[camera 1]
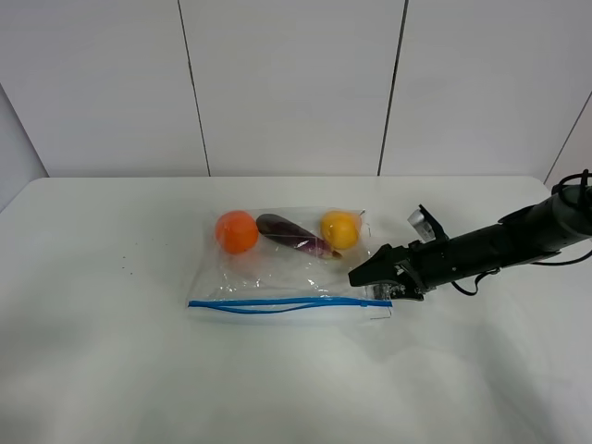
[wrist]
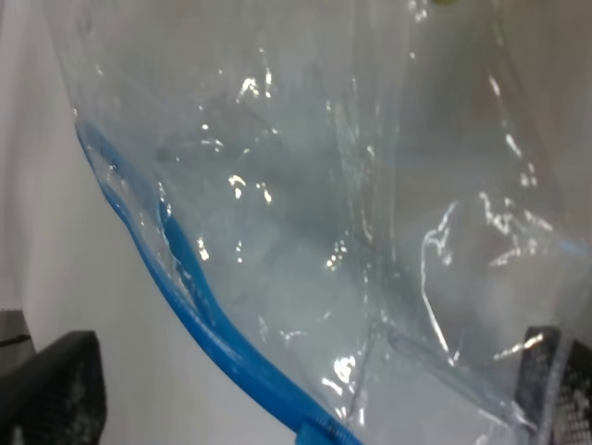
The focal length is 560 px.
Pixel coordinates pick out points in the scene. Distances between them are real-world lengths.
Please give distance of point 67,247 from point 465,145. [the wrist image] Around 0.292 meters
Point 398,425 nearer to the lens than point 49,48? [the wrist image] Yes
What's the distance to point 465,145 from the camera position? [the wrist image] Around 0.138 meters
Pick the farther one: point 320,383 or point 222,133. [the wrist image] Point 222,133
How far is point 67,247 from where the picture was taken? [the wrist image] Around 0.360 meters
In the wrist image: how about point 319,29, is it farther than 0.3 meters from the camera No
